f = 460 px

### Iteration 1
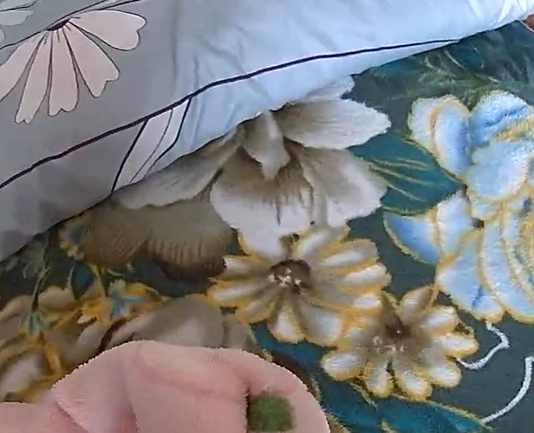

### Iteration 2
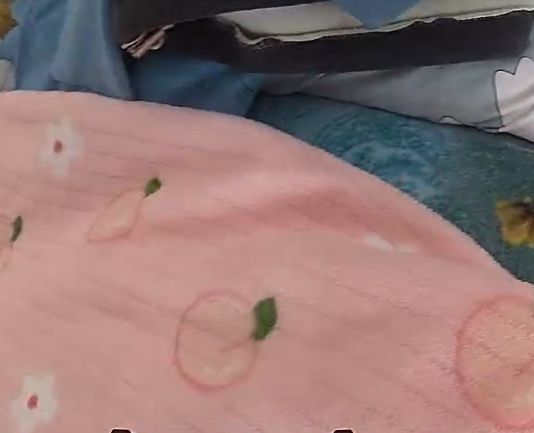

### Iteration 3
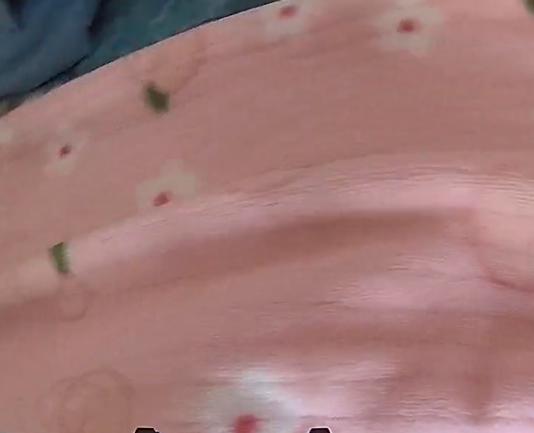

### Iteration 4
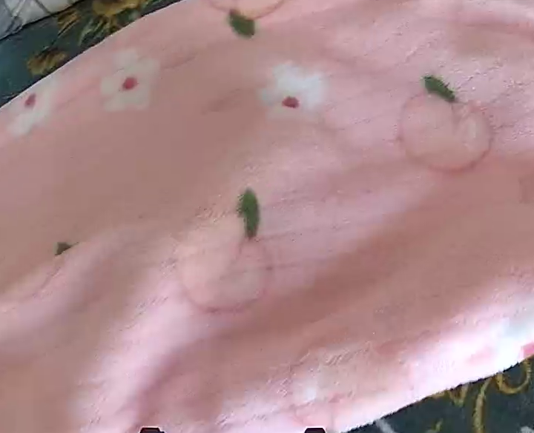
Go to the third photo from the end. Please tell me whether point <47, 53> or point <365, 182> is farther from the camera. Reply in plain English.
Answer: Point <47, 53> is deeper.
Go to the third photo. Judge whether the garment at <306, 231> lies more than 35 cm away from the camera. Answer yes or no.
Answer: no
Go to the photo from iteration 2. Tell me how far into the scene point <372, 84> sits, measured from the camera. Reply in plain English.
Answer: Depth: 22.0 cm.
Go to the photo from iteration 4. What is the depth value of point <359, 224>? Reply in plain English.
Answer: Approximately 18.6 cm.
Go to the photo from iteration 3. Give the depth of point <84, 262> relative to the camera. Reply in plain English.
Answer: I'd estimate 19.0 cm.
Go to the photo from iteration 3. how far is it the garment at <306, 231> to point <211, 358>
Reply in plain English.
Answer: It comes to 5.7 cm.
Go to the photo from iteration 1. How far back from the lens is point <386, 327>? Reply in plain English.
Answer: 24.2 cm, roughly.
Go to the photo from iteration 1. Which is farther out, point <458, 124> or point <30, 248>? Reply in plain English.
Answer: It would be point <458, 124>.
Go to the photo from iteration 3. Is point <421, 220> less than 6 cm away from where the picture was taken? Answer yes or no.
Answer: no
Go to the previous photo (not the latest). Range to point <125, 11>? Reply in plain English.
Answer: Roughly 33.3 cm from the viewpoint.
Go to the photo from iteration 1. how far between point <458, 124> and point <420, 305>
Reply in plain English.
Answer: About 15.4 cm, straight-line.
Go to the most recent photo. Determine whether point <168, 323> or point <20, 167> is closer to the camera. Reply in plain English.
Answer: Point <168, 323>, by the look of it.
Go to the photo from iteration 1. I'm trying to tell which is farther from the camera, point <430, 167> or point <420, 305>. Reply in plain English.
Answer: Point <430, 167> is the more distant one.
